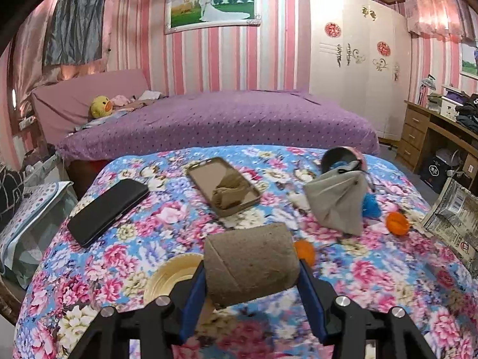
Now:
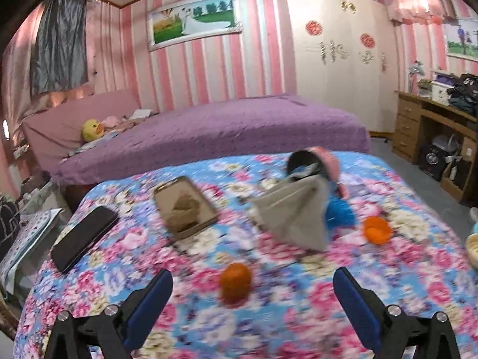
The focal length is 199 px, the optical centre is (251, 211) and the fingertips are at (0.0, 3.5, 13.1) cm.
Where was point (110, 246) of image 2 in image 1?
[144, 220]
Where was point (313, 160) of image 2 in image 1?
[351, 157]
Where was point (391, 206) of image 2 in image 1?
[407, 206]
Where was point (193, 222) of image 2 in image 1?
[238, 201]
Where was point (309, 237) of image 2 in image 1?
[348, 222]
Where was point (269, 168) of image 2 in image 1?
[301, 160]
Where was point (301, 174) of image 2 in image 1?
[346, 168]
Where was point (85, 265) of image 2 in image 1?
[113, 238]
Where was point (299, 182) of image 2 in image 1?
[345, 174]
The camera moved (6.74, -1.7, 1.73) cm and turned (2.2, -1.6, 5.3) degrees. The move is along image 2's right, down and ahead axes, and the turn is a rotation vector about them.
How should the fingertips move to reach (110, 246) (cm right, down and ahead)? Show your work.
Same point in image 1: (144, 220)
Lens distortion: too large to triangulate
Depth ≈ 23.7 cm
Right of the camera ≈ -20.9 cm
Down from the camera ≈ 5.3 cm
From the fingertips = (right, down, depth) − fingertips = (-20.9, 5.3, 23.7) − (0.0, 3.5, 13.1) = (-20.9, 1.8, 10.6) cm
Between the fingers? no
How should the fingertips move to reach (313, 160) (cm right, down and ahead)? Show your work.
Same point in image 1: (351, 157)
Lens distortion: too large to triangulate
Depth ≈ 26.0 cm
Right of the camera ≈ 8.5 cm
Down from the camera ≈ -7.0 cm
From the fingertips = (right, down, depth) − fingertips = (8.5, -7.0, 26.0) − (0.0, 3.5, 13.1) = (8.5, -10.5, 12.9) cm
Between the fingers? no
